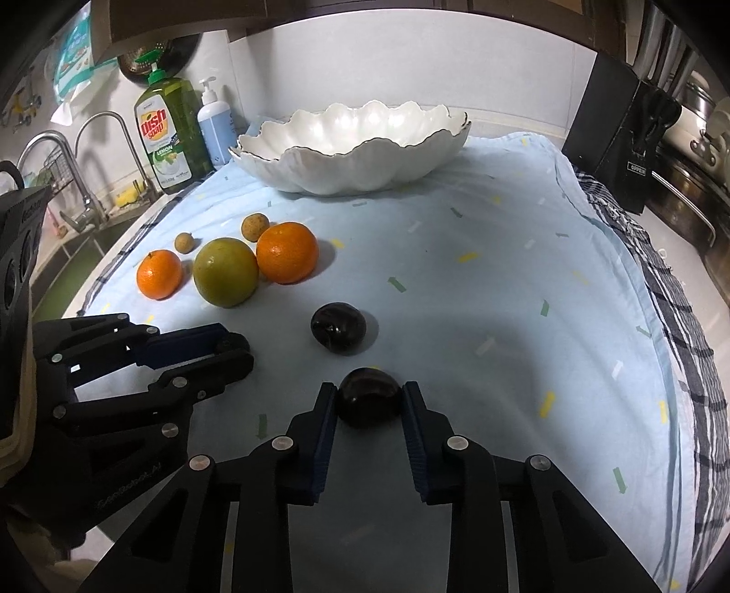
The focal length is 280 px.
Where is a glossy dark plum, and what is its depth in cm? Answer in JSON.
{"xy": [367, 403], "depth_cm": 10.9}
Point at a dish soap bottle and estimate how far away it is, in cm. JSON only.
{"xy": [168, 132], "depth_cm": 30.6}
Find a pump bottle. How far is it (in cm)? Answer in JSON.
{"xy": [214, 123], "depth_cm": 33.7}
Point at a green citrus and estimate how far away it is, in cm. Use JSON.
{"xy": [225, 273], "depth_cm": 16.2}
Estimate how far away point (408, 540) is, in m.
0.087
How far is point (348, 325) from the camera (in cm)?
14.1
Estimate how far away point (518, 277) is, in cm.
17.3
